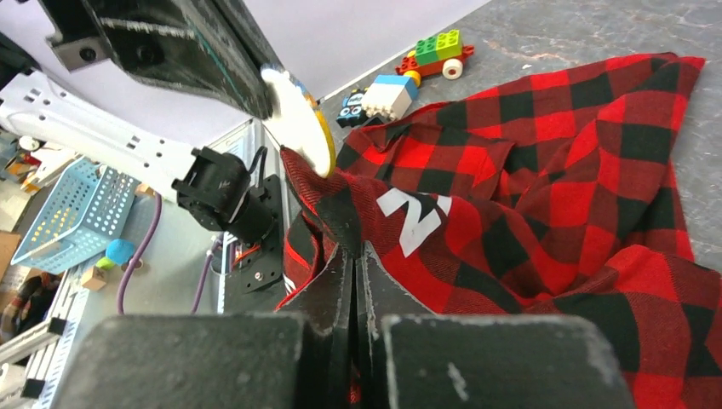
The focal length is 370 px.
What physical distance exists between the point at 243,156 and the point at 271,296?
0.32m

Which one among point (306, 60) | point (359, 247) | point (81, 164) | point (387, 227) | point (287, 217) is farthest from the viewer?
point (81, 164)

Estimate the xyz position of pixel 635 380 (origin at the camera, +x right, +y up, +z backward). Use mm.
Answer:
(166, -105, -219)

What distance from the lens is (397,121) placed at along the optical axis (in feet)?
1.65

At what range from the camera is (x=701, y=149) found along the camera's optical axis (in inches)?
12.90

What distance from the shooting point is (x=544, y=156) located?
39.4 centimetres

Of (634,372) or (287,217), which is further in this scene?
(287,217)

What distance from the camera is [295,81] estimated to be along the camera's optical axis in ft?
0.38

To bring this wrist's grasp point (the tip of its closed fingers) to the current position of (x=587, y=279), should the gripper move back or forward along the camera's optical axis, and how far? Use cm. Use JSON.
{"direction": "forward", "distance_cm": 12.5}

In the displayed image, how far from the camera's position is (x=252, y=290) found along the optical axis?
0.49 metres

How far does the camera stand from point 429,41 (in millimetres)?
527

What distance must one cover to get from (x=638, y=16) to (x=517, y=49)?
0.14 metres

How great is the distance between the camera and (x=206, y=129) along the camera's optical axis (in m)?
0.77

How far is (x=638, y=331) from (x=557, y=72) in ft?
1.06

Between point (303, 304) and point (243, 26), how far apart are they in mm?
95

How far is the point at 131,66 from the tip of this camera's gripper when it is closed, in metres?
0.12

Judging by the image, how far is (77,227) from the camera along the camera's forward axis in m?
0.68

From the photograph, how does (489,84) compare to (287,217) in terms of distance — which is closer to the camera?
(489,84)

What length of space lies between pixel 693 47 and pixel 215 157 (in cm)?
53.9

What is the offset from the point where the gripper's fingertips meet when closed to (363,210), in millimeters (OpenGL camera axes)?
(4, 15, -6)

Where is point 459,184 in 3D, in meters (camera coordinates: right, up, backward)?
(0.111, 0.024, -0.407)

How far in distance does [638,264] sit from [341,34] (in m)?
0.59

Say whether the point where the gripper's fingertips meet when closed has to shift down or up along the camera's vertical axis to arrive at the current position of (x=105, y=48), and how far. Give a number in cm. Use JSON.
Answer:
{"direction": "up", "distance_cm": 8.4}

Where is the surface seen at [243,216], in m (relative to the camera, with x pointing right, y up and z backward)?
(-0.154, -0.014, -0.489)

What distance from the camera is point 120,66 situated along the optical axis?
0.15m

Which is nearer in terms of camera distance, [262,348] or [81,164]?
[262,348]

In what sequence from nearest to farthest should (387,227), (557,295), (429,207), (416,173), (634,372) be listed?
(387,227) < (429,207) < (634,372) < (557,295) < (416,173)
